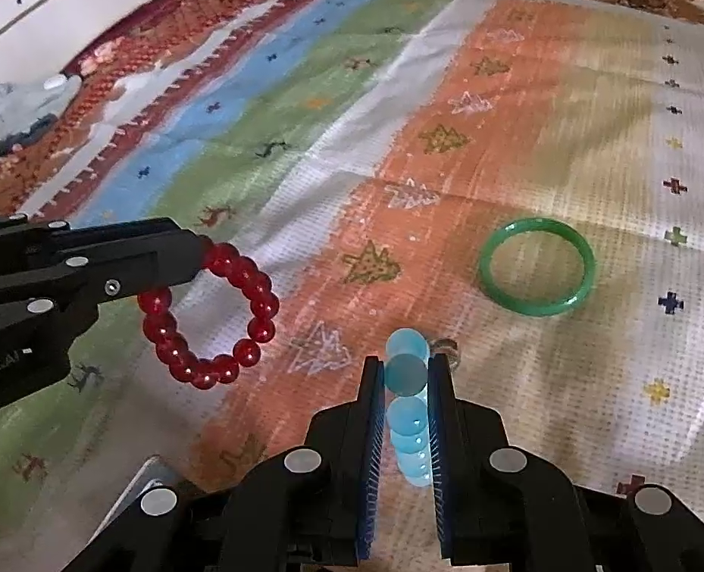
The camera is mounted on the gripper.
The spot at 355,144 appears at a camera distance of 38 cm.
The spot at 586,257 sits 26 cm from the camera.
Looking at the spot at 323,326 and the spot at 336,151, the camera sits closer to the spot at 323,326.
